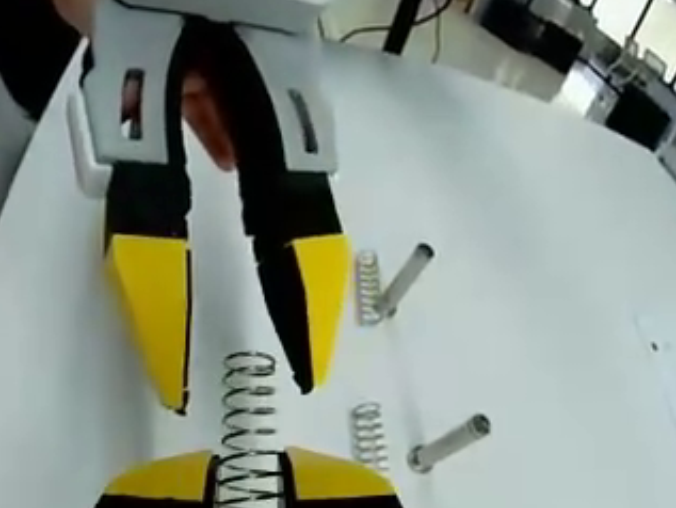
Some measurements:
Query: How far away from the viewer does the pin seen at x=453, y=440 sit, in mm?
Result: 200 mm
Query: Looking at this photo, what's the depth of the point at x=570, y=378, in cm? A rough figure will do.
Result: 31 cm
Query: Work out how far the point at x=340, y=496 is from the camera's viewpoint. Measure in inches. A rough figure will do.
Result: 3 in
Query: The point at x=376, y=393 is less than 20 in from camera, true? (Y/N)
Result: Y
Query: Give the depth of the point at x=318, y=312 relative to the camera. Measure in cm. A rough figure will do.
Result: 14 cm
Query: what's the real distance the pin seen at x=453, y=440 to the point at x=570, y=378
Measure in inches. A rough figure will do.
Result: 7 in
